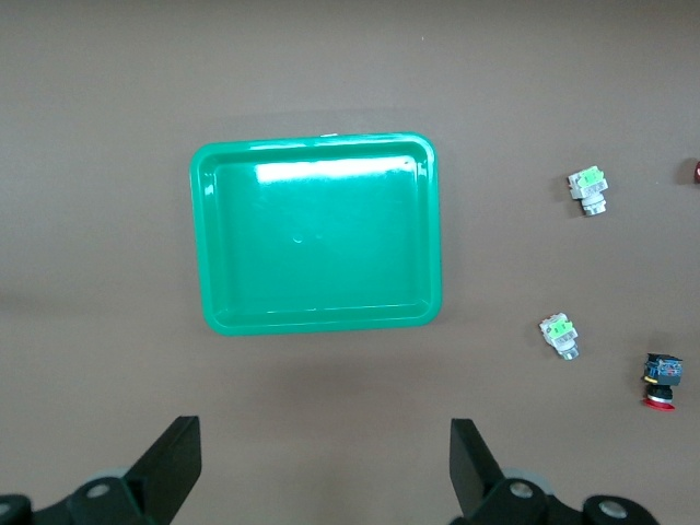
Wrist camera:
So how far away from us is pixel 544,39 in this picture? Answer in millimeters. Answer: The camera is 569 millimeters from pixel 544,39.
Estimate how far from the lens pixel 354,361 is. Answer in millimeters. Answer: 638 millimeters.
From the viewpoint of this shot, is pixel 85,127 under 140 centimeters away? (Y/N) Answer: Y
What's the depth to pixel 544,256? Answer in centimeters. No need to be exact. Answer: 61 centimeters or so.
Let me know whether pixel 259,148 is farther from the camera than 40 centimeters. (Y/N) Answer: Y
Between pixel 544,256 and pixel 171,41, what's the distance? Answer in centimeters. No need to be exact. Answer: Roughly 60 centimeters in a straight line.
